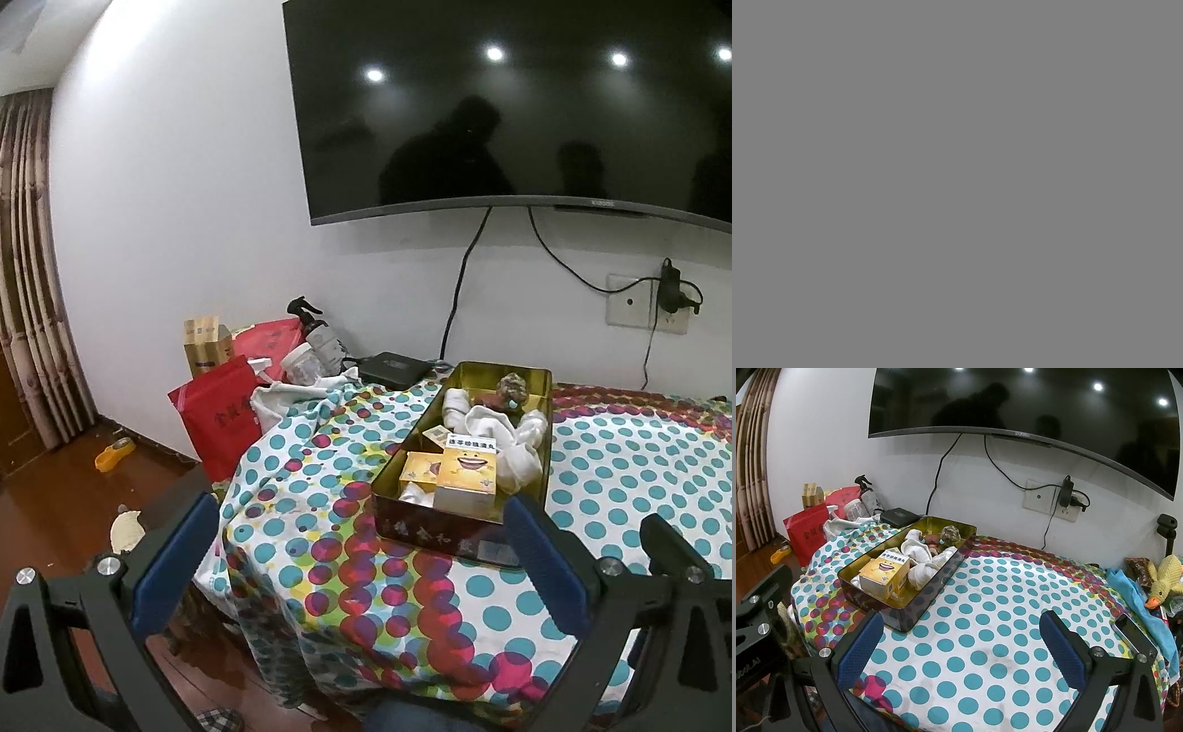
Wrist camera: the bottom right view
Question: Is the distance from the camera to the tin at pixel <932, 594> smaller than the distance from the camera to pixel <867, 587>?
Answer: no

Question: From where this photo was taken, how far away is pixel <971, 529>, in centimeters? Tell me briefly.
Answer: From the lens, pixel <971, 529> is about 50.3 cm away.

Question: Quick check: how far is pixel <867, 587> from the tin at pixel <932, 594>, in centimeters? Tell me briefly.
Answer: The estimated distance from the tin at pixel <932, 594> to pixel <867, 587> is 11.0 cm.

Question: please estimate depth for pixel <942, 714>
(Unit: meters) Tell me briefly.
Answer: Pixel <942, 714> appears at a camera distance of 0.151 m.

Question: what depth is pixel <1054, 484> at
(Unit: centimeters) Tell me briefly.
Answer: The distance between the lens and pixel <1054, 484> is 44.7 cm.

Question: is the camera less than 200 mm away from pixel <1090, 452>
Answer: no

